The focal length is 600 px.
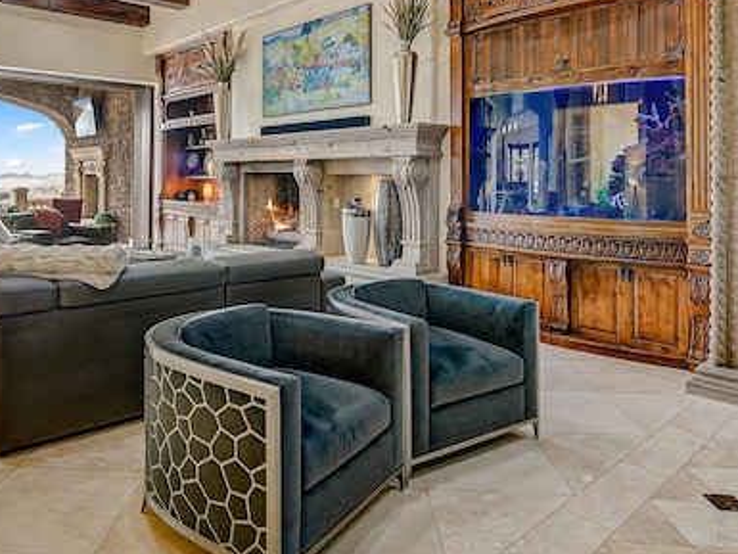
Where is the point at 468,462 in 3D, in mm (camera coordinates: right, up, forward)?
(396, -769, 2681)

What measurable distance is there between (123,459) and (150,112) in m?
7.48

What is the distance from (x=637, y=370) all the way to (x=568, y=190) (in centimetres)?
134

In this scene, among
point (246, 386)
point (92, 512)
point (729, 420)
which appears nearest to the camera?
point (246, 386)

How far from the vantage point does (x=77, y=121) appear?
430 inches

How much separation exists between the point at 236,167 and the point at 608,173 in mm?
4253

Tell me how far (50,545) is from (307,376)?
987 mm

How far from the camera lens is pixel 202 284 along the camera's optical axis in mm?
3027

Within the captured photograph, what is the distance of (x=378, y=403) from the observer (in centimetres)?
214

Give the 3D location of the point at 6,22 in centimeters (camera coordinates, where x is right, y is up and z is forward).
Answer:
(-478, 337, 714)

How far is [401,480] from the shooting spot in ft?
7.79

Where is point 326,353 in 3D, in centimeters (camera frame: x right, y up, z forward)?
(-17, -29, 233)

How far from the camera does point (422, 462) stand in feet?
8.24

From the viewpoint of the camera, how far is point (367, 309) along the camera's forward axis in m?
2.51

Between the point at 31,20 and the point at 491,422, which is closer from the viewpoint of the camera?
the point at 491,422

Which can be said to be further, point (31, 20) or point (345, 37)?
point (31, 20)

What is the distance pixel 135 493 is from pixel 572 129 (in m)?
3.87

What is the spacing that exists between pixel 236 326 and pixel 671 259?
3075mm

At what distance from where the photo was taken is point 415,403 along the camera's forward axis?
2.42 m

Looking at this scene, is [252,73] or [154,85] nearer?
[252,73]

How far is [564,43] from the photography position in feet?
14.7

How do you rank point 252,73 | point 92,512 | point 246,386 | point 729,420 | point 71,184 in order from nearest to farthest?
point 246,386 < point 92,512 < point 729,420 < point 252,73 < point 71,184

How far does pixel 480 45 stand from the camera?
4.91 meters
